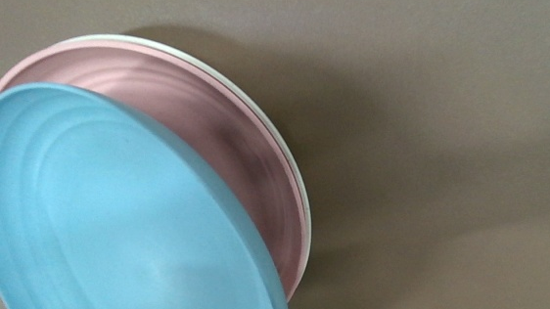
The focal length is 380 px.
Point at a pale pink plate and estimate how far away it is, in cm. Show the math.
Pixel: (142, 73)
Endpoints: (58, 44), (310, 227)
Apparent span = √((310 - 58)² + (227 - 44)²) = 311 px
Actual span ≈ 15.0 cm
Depth = focal length · actual span / apparent span = 380 · 15.0 / 311 = 18.3 cm
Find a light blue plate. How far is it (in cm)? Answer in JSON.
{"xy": [140, 279], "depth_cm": 21.5}
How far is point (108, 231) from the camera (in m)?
0.21
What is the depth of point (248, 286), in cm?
18.1
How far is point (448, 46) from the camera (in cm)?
17.9
